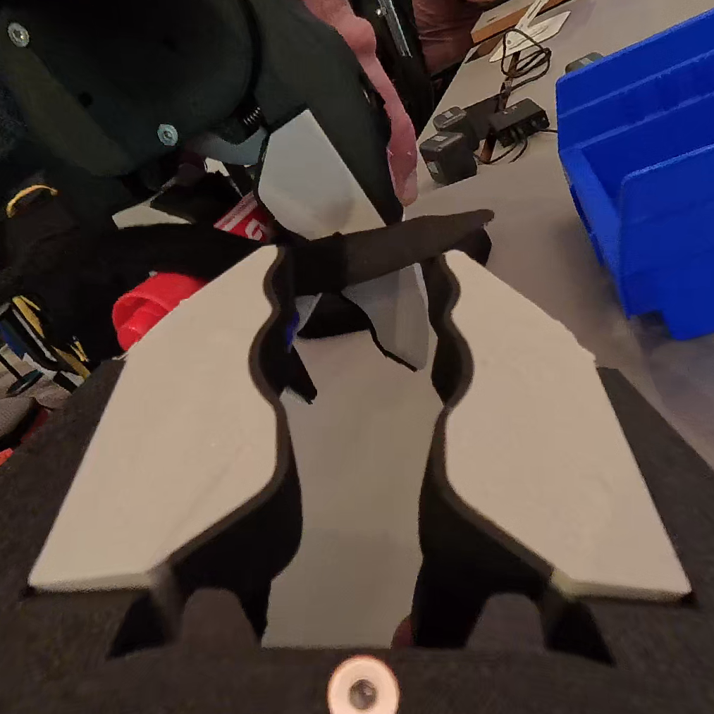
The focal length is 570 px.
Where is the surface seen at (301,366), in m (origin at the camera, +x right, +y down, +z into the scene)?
(-0.020, 0.002, 0.210)

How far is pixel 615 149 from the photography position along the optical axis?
408 millimetres

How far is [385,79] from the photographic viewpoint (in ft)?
0.588

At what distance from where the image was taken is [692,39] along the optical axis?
0.365 m

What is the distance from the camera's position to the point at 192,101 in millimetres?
139

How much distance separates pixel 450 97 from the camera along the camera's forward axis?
1.220 metres

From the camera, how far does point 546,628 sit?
0.068 metres

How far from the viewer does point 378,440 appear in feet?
1.141

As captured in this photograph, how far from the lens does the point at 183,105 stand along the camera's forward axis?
0.140m

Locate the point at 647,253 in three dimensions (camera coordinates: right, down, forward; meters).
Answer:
(0.133, -0.049, 0.255)

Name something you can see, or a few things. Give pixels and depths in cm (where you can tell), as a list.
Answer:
- red cap (152,302)
- strap (386,250): 14.3 cm

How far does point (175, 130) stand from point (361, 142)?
0.162 ft

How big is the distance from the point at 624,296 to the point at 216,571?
0.837 feet
